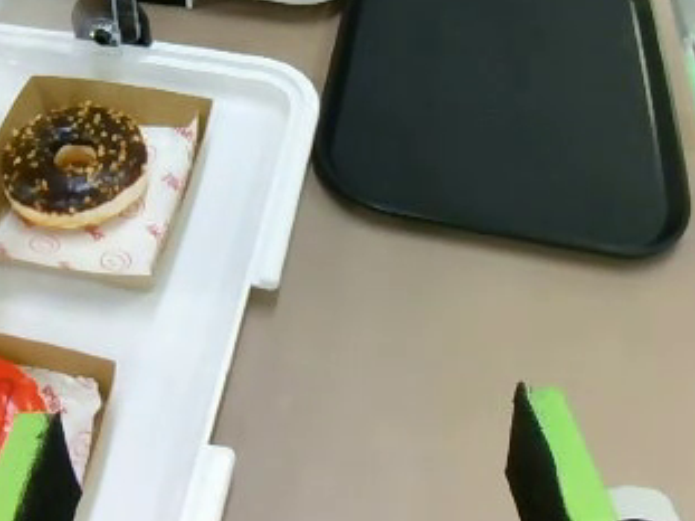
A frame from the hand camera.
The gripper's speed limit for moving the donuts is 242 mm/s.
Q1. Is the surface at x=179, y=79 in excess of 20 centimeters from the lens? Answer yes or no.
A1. Yes

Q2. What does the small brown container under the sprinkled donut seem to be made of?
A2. Cardboard

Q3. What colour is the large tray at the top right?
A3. Black

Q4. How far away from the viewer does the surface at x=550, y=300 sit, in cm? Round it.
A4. 50 centimeters

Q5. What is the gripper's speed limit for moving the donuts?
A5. 242 mm/s

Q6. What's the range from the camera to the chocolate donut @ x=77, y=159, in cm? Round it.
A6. 47 centimeters

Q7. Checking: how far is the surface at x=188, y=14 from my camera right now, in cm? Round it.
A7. 61 centimeters

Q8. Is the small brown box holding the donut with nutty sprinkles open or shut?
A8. Open

